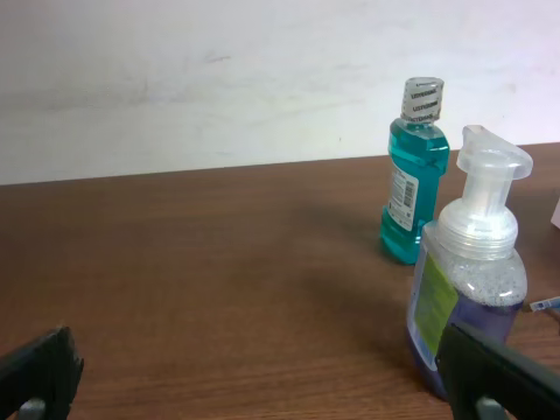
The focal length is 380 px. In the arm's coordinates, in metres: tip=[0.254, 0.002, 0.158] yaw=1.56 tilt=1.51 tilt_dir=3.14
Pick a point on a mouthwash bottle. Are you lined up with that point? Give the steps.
Mouthwash bottle: at (418, 144)
Going straight down, the gripper lands: below the picture
Gap right in the picture ≈ 0.134 m
Gap up in the picture ≈ 0.252 m
Picture right, in the arm's axes = (cos(yaw), sin(yaw)) = (cos(1.56), sin(1.56)) = (0.011, 1.000)
Picture up, in the arm's axes = (-sin(yaw), cos(yaw)) = (-1.000, 0.011)
Move = gap right · picture right + gap up · picture up = 0.134 · (0.011, 1.000) + 0.252 · (-1.000, 0.011) = (-0.251, 0.137) m
Target = tip + move = (0.254, 0.002) + (-0.251, 0.137) = (0.003, 0.139) m
Distance to move = √((-0.251)² + 0.137²) = 0.286 m
Lined up (within 0.02 m)? 0.286 ≥ 0.02, so no
